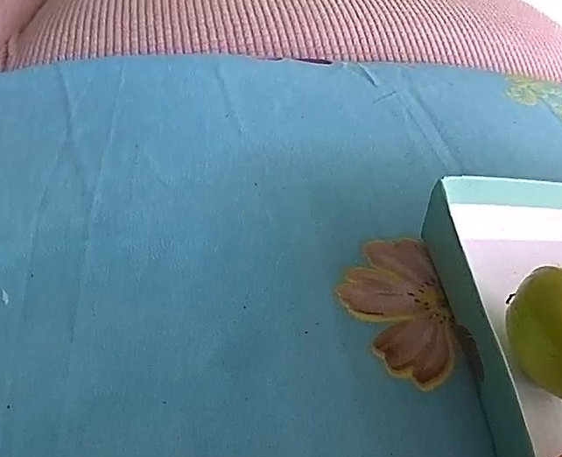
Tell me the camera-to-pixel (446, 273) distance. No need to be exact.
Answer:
~20 cm
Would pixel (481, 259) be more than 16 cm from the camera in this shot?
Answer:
yes
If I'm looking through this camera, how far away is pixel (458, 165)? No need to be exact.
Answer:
~28 cm
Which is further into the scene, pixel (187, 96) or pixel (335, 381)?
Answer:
pixel (187, 96)
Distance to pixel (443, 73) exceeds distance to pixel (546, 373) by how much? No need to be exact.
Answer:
~20 cm
